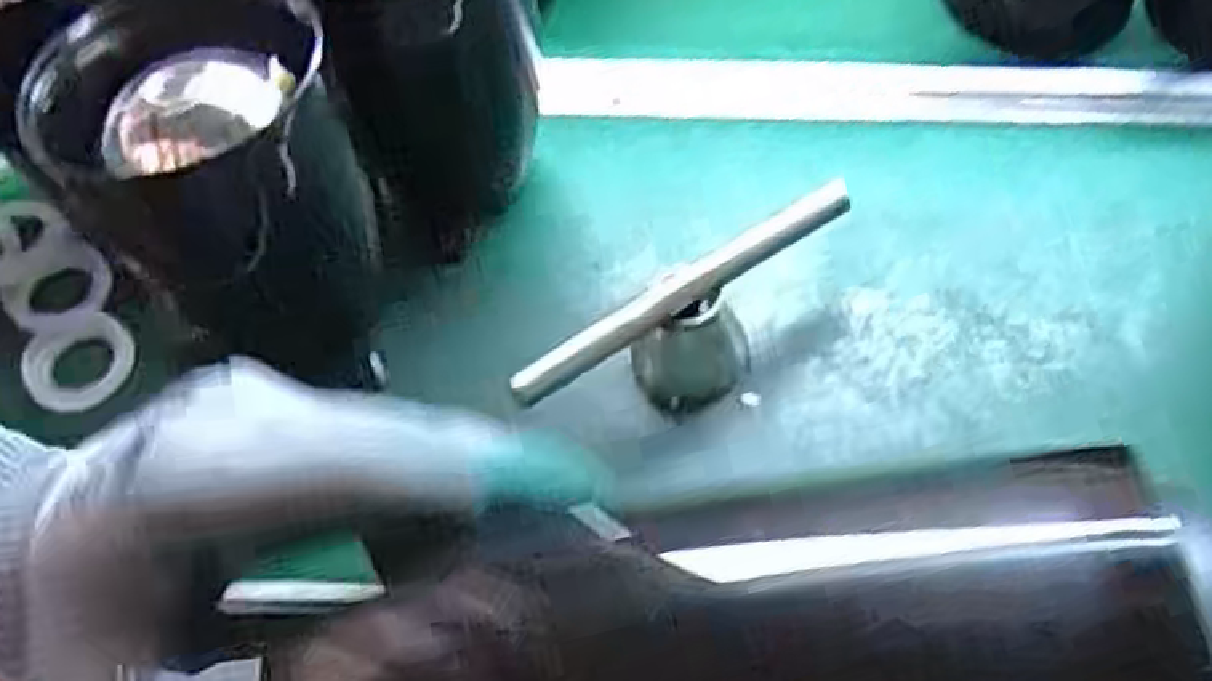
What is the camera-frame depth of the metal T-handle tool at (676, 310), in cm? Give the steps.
Edges: (518, 404), (851, 204)
Actual span across the line of sight ≈ 19.8 cm
Apparent span = √((851 - 518)² + (404 - 204)²) = 388 px
Focal length ≈ 1120 px
Distance = focal length × actual span / apparent span = 1120 × 19.8 / 388 = 57.2 cm
